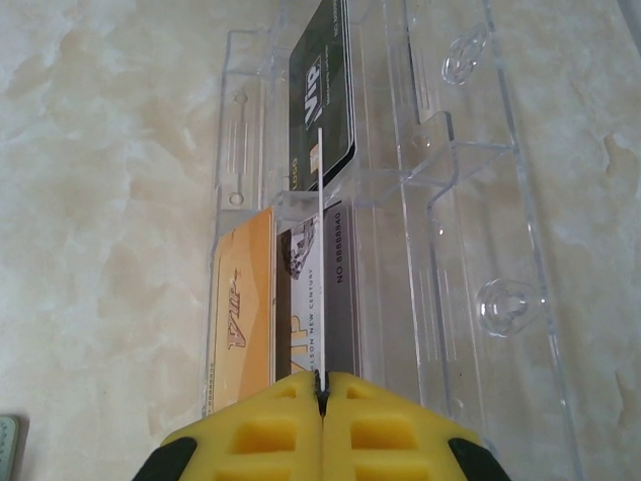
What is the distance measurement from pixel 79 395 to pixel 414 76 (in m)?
0.25

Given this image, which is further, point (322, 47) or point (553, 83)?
point (553, 83)

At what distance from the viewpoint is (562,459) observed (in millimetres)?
196

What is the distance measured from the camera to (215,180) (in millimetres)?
208

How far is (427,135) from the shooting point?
243mm

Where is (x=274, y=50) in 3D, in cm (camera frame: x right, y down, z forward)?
(-2.8, -11.5, 24.1)

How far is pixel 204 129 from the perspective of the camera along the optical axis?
21.6 centimetres

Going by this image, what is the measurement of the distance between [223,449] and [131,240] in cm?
15.3

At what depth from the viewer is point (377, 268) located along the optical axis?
8.24 inches

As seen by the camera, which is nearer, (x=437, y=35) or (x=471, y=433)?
(x=471, y=433)

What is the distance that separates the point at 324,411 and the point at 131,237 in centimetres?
15.3

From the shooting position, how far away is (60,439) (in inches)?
6.30

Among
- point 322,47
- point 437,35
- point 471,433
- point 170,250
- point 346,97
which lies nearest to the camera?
point 471,433

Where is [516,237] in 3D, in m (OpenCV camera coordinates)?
(0.115, -0.002, 0.232)

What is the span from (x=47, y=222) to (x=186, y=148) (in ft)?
0.24

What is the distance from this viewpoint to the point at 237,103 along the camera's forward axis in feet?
0.73

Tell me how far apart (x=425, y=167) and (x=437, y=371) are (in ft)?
0.38

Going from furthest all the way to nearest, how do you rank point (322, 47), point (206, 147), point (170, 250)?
point (206, 147) → point (170, 250) → point (322, 47)

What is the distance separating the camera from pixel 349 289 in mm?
129

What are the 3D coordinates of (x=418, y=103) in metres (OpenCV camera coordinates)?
(0.061, -0.085, 0.249)

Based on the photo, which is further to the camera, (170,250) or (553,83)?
(553,83)

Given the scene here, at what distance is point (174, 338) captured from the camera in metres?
0.18

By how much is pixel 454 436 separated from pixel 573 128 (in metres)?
0.28
